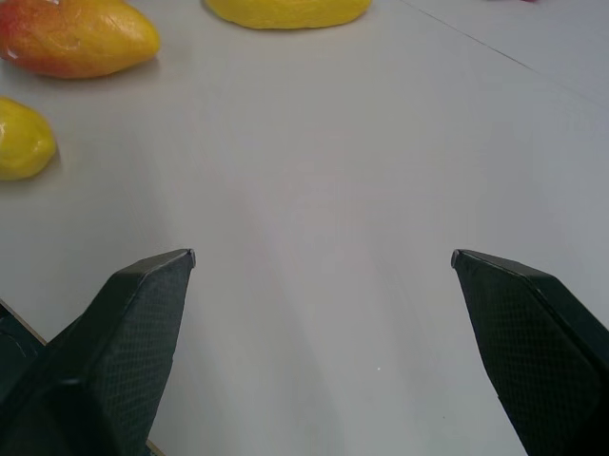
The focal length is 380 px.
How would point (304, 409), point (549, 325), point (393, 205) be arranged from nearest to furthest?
1. point (549, 325)
2. point (304, 409)
3. point (393, 205)

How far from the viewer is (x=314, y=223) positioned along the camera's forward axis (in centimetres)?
21.8

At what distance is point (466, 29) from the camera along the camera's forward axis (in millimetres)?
374

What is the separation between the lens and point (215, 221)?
211 mm

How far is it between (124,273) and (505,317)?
7.8cm

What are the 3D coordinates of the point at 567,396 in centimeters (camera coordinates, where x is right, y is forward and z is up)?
(4.3, 6.0, -2.8)

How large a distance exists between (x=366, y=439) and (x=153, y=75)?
0.264 m

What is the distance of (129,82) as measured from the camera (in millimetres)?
260

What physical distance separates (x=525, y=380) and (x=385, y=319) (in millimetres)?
122

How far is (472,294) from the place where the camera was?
0.303ft

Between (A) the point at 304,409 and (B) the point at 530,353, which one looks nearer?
(B) the point at 530,353

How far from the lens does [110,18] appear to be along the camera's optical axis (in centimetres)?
23.1

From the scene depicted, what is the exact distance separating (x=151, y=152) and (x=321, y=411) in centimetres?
17.6

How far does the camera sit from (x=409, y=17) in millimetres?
365

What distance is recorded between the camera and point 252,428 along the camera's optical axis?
0.161 m

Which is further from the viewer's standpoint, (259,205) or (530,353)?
(259,205)

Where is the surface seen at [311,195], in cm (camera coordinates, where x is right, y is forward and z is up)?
(0.7, 22.8, 2.0)

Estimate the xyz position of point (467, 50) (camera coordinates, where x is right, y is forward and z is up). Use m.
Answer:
(0.161, 0.355, 0.169)

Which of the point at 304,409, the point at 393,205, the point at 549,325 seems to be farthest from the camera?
the point at 393,205

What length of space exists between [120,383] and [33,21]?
0.254 m

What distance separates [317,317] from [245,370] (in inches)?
1.69

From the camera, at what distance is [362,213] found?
22.5 centimetres
